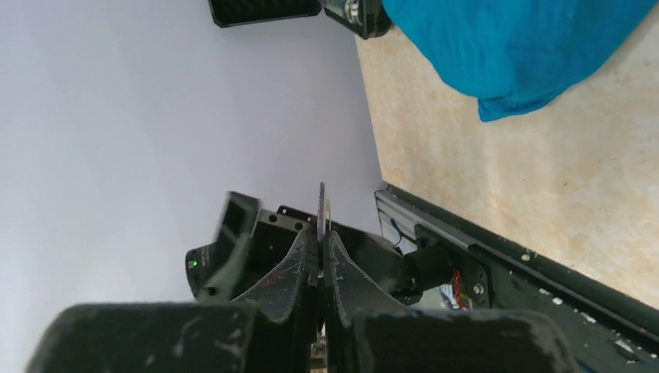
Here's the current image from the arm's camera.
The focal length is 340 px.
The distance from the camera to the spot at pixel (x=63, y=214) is sixty-six centimetres.
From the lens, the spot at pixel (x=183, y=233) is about seventy-two centimetres away.
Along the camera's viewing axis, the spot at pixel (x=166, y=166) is sixty-eight centimetres out.
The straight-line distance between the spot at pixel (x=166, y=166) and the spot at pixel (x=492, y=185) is sixty centimetres.
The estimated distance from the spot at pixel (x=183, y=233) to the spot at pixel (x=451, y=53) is sixty-three centimetres.
